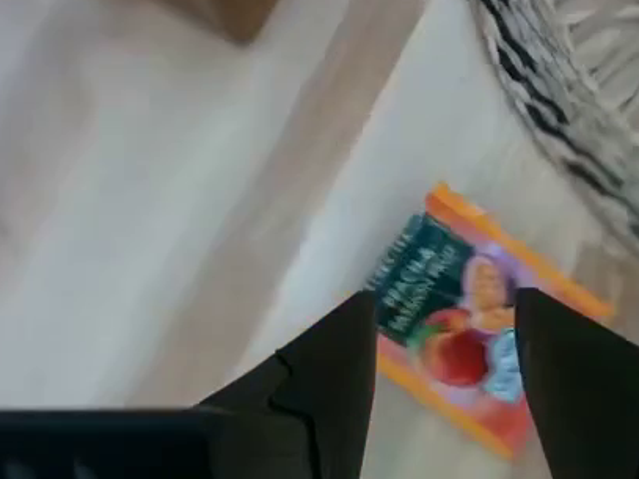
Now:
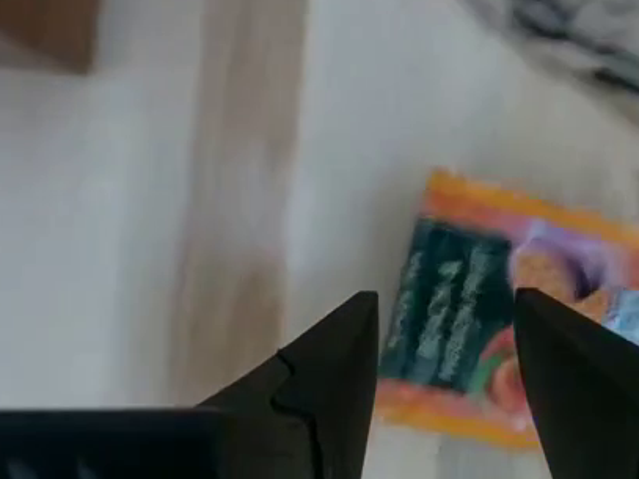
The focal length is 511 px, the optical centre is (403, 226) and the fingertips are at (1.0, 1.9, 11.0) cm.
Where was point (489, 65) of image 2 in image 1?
[503, 133]
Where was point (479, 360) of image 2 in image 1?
[422, 325]
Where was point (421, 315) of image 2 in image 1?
[394, 278]
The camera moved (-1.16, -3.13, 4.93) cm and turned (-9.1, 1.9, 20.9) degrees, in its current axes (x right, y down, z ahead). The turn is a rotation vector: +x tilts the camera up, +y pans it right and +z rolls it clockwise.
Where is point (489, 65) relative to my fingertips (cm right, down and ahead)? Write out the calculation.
Match in image 1: (503, 133)
Lens distortion: small
Corrected for the turn = (503, 133) rotated by (9.1, -1.9, -20.9) degrees = (434, 20)
Disparity in x = 434 − 489 = -55 px
Pixels from centre = 434 − 403 = 31 px
Depth = (focal length × move right − pixels from centre × move ahead) / disparity = (511 × (-1.16) − 31 × 4.93) / (-55) = (-592.76 − 152.83) / (-55) = -745.59 / (-55) = 13.6 cm
Right of the camera = (x − centre x) × depth / focal length = (489 − 403) × 13.6 / 511 = 2.3 cm
Down from the camera = (y − centre y) × depth / focal length = (65 − 226) × 13.6 / 511 = -4.3 cm
Offset = (right, down, depth) − fingertips = (2.3, -4.3, 13.6) − (1.0, 1.9, 11.0) = (1.3, -6.2, 2.6) cm
Between the fingers? no
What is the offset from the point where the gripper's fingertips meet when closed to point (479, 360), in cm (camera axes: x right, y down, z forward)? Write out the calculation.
Match in image 1: (422, 325)
Lens distortion: small
Corrected for the turn = (422, 325) rotated by (9.1, -1.9, -20.9) degrees = (424, 234)
Disparity in y = 234 − 360 = -126 px
Pixels from centre = 234 − 226 = 8 px
Depth = (focal length × move down − pixels from centre × move ahead) / disparity = (511 × (-3.13) − 8 × 4.93) / (-126) = (-1599.43 − 39.44) / (-126) = -1638.87 / (-126) = 13.0 cm
Right of the camera = (x − centre x) × depth / focal length = (479 − 403) × 13.0 / 511 = 1.9 cm
Down from the camera = (y − centre y) × depth / focal length = (360 − 226) × 13.0 / 511 = 3.4 cm
Offset = (right, down, depth) − fingertips = (1.9, 3.4, 13.0) − (1.0, 1.9, 11.0) = (0.9, 1.5, 2.0) cm
Between the fingers? no
